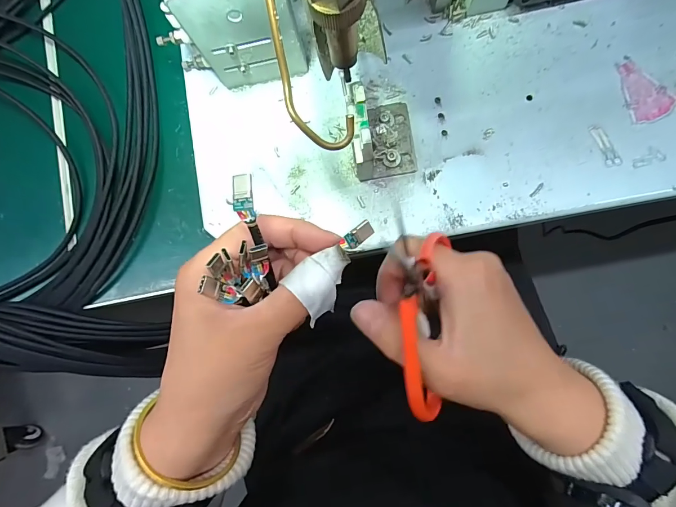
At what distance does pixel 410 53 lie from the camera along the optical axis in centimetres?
25.3

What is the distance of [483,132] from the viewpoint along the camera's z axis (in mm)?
242

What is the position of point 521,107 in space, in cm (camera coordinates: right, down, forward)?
(12.4, -9.8, 24.2)

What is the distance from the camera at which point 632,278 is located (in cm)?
98.3

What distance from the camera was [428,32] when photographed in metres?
0.253

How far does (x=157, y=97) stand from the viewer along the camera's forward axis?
0.928ft

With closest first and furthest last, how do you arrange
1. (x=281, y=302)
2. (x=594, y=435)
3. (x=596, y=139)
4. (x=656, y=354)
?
1. (x=281, y=302)
2. (x=594, y=435)
3. (x=596, y=139)
4. (x=656, y=354)

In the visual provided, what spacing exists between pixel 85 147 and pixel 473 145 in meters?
0.288

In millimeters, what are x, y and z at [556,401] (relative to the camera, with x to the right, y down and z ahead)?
(111, 75, 183)

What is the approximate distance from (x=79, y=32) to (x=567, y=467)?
0.453 meters

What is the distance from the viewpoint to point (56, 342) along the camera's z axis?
27.1 cm

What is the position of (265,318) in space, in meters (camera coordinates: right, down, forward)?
(-0.031, 0.027, 0.153)

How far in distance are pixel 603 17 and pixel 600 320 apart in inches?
39.53

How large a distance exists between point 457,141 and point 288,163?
11.7 centimetres

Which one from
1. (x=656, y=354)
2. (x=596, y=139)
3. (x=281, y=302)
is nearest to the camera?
(x=281, y=302)

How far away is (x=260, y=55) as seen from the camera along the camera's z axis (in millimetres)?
231

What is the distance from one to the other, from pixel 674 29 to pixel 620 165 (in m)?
0.099

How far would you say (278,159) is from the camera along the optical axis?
25.5 cm

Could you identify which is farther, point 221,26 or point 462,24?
point 462,24

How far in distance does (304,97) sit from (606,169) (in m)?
0.207

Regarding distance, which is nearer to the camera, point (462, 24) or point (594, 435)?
point (594, 435)

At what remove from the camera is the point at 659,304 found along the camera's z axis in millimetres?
948

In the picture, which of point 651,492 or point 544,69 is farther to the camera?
point 544,69
